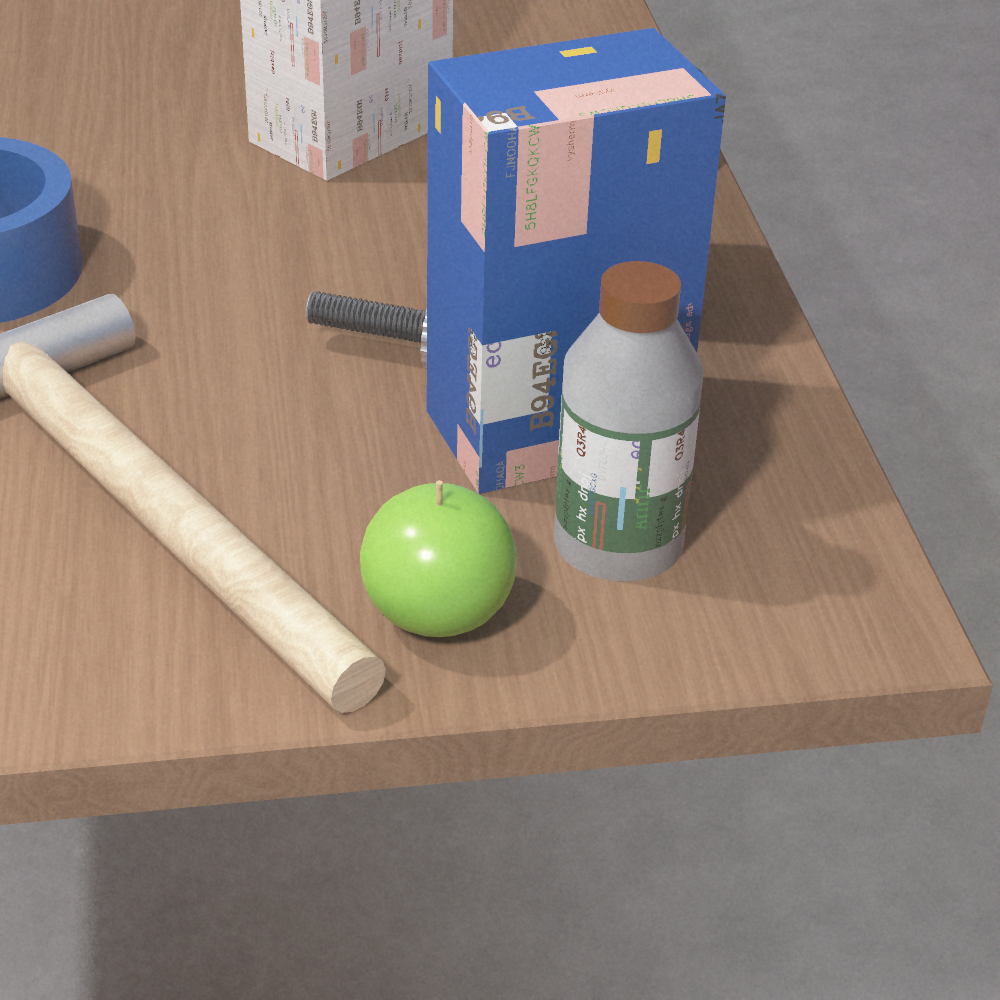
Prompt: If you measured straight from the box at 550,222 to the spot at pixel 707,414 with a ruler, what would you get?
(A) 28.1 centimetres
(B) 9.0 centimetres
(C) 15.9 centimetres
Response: (C)

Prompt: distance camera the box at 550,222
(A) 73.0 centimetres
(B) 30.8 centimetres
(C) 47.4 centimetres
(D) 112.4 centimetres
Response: (A)

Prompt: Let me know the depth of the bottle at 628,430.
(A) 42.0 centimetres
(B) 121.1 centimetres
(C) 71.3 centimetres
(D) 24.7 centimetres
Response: (C)

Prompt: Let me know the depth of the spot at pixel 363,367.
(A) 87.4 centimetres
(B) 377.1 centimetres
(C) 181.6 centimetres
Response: (A)

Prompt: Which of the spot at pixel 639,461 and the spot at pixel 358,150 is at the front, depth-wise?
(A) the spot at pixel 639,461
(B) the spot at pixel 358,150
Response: (A)

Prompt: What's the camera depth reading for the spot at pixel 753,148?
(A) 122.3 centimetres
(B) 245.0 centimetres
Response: (B)

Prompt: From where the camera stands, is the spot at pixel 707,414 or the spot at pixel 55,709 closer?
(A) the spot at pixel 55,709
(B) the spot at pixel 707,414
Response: (A)

